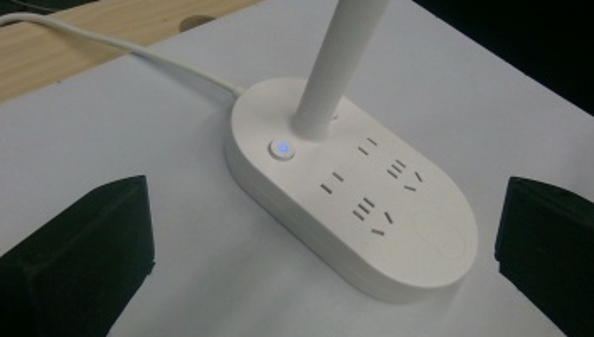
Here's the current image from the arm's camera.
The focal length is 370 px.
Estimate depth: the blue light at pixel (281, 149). 0.222 m
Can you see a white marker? no
